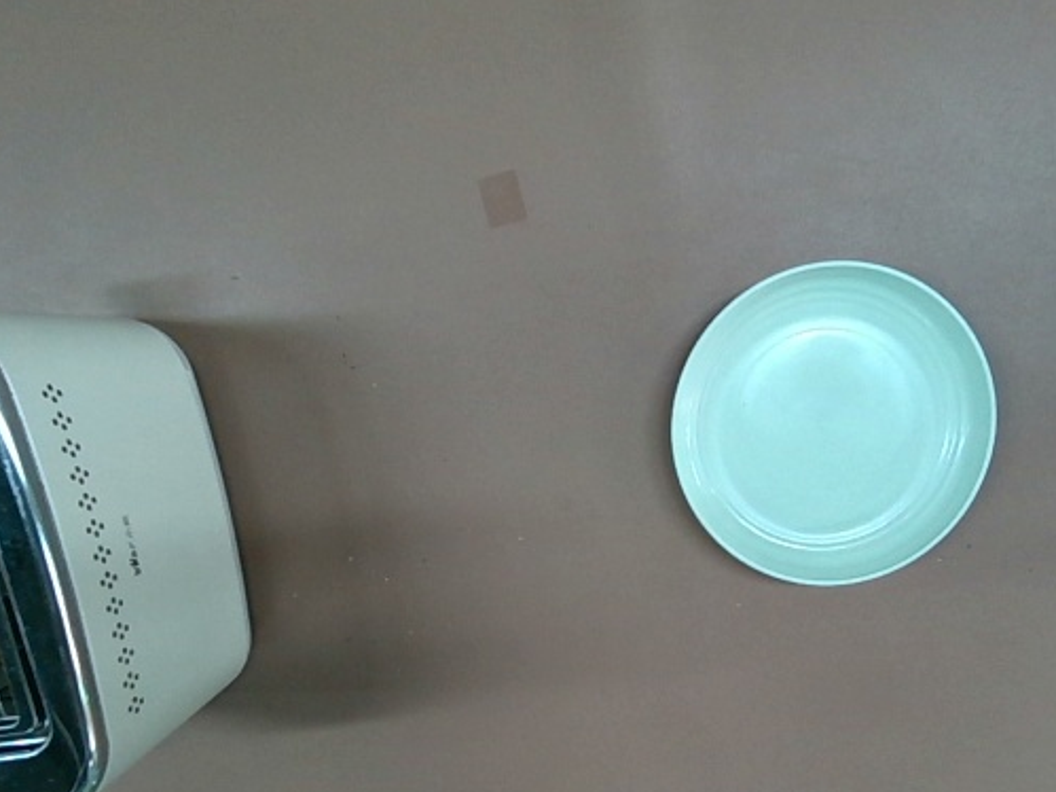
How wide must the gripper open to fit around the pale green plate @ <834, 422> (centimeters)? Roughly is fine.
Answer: It's about 20 centimeters across.
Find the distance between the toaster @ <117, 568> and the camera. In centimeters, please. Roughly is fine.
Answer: 41 centimeters.
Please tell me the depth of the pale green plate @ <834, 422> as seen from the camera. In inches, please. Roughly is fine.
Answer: 20 inches or so.
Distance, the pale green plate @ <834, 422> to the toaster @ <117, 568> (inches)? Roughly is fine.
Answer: Best guess: 16 inches.
